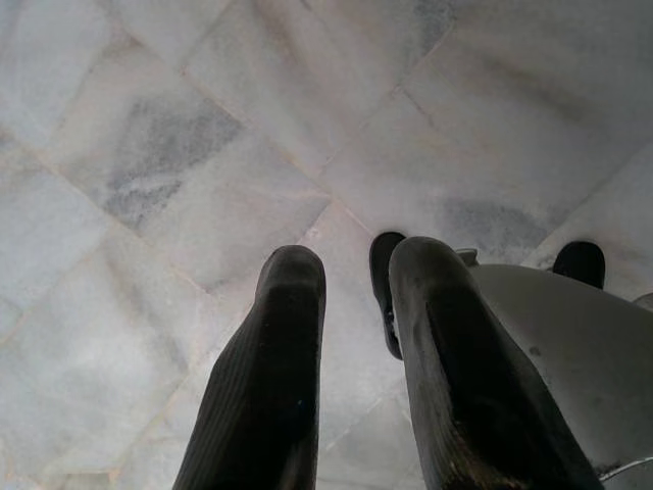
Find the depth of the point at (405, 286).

8.9 cm.

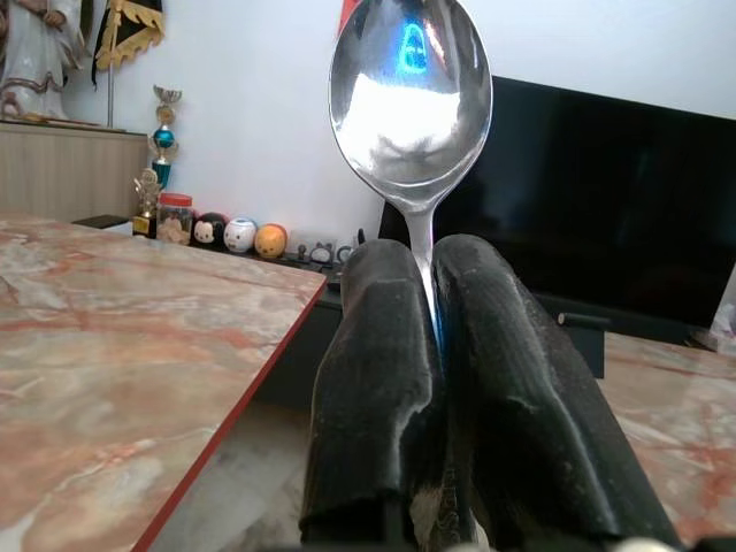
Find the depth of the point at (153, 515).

28.2 cm.

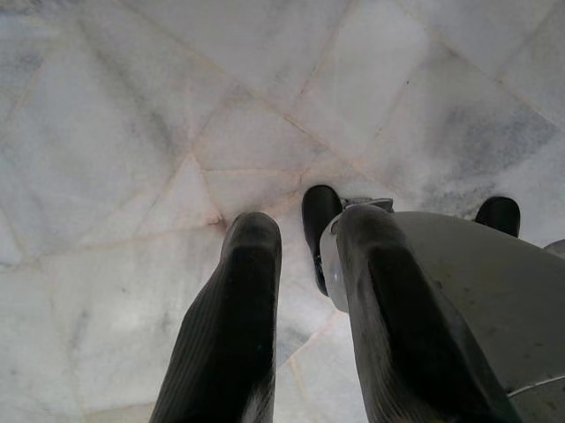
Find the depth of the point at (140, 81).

61.1 cm.

